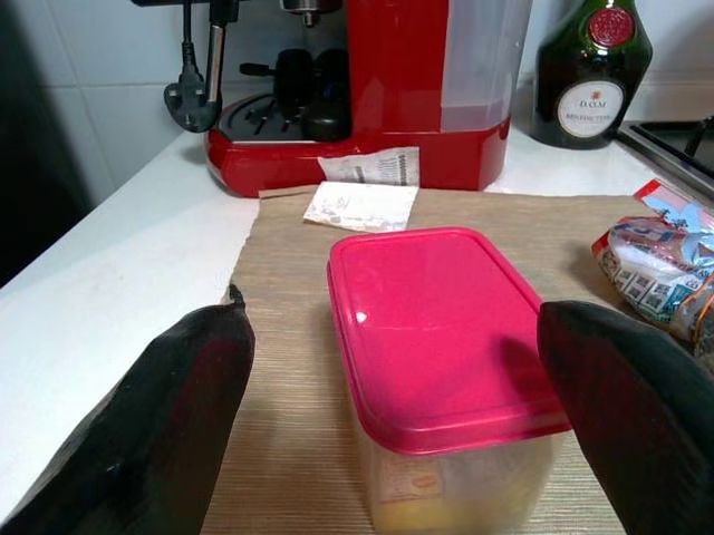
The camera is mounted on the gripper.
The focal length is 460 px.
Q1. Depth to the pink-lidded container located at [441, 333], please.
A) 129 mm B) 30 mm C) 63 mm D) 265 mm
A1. A

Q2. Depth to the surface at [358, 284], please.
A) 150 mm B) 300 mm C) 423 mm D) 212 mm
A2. A

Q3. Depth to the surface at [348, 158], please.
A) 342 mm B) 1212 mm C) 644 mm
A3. A

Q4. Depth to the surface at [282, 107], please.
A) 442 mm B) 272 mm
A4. A

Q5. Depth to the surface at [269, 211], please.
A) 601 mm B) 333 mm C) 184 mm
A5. B

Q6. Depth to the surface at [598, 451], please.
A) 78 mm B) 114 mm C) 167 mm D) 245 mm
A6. A

